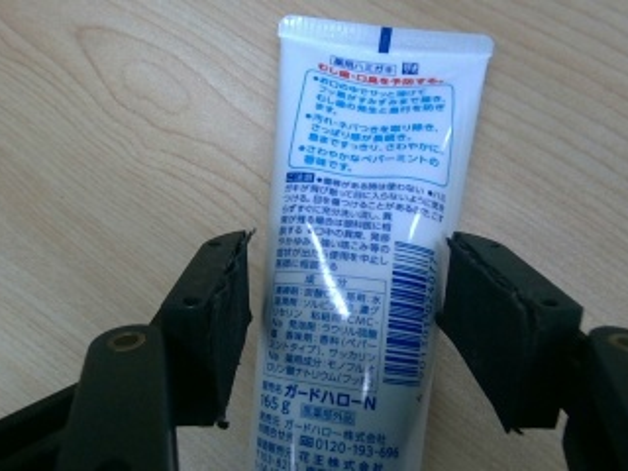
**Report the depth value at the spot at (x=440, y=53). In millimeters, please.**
Roughly 122 millimeters from the viewpoint.

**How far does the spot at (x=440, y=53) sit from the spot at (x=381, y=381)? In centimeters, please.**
approx 9 centimeters

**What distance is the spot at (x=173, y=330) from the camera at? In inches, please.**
3 inches from the camera.

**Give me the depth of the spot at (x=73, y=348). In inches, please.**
Its depth is about 5 inches.

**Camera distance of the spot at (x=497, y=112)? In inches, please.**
Its depth is about 5 inches.

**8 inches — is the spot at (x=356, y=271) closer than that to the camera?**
Yes

